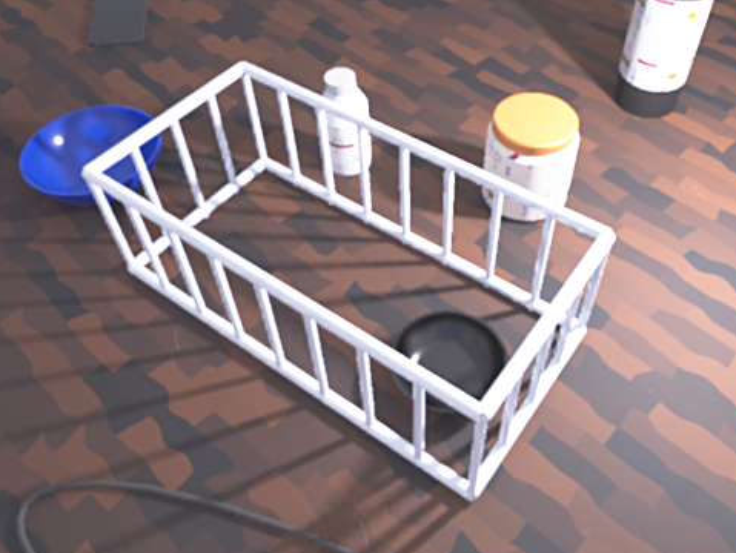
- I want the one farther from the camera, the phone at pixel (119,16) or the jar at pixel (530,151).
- the phone
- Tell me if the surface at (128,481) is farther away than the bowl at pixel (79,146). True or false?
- false
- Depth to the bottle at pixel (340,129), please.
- 0.721 metres
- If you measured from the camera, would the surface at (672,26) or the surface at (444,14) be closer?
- the surface at (672,26)
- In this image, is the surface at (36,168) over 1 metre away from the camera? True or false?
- false
